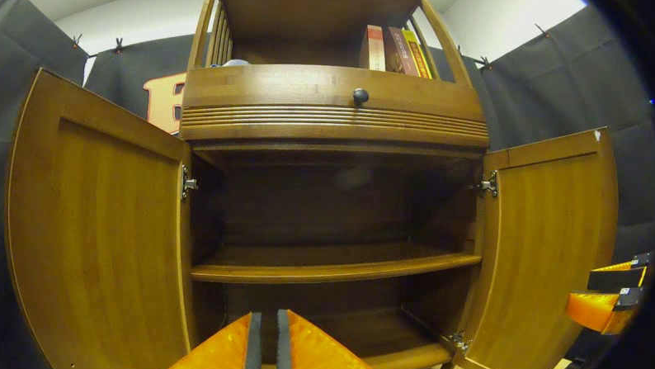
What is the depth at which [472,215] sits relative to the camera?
0.51 metres

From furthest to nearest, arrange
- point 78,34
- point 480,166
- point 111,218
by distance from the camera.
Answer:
point 78,34
point 480,166
point 111,218

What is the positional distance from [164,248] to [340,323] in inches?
24.62

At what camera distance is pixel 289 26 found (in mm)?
746

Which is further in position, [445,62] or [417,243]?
[445,62]

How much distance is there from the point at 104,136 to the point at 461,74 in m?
0.66

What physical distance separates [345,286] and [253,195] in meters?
0.43

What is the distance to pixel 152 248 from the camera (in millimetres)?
259

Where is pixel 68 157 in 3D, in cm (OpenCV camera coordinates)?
(-19.0, -2.7, 12.6)

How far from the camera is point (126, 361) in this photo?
155mm

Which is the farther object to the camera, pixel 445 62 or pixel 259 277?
pixel 445 62

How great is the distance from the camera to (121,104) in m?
0.81

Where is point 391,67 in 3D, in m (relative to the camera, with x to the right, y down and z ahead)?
(0.196, -0.366, 0.662)

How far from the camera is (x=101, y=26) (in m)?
1.00

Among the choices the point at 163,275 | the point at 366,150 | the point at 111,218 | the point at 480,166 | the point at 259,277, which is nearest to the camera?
the point at 111,218

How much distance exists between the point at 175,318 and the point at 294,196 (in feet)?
1.69

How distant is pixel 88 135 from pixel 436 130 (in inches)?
19.77

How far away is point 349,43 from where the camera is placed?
851 mm

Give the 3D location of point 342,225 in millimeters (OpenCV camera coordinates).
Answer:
(49, 140, 788)

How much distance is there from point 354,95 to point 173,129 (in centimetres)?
74.3

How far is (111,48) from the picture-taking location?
32.93 inches

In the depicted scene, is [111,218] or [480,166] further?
[480,166]

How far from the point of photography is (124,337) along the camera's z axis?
0.546ft
